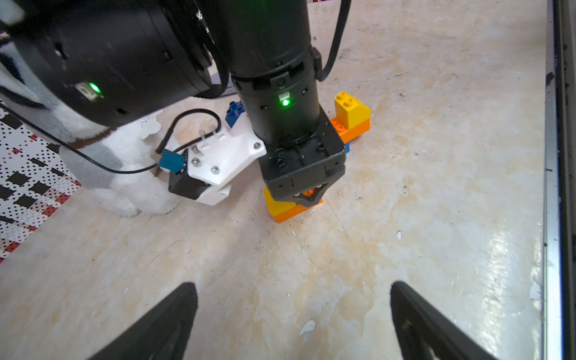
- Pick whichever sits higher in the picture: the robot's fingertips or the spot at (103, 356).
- In the picture, the robot's fingertips appear higher than the spot at (103, 356).
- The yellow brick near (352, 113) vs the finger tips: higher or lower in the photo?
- In the photo, the yellow brick near (352, 113) appears higher than the finger tips.
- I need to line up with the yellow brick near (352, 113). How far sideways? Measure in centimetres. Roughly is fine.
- Relative to the jaws, the side-to-side position of the yellow brick near (352, 113) is 7 centimetres to the right.
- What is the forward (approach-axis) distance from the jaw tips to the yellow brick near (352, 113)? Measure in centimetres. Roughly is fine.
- Depth-wise, along the approach, the yellow brick near (352, 113) lies in front of the fingers by 19 centimetres.
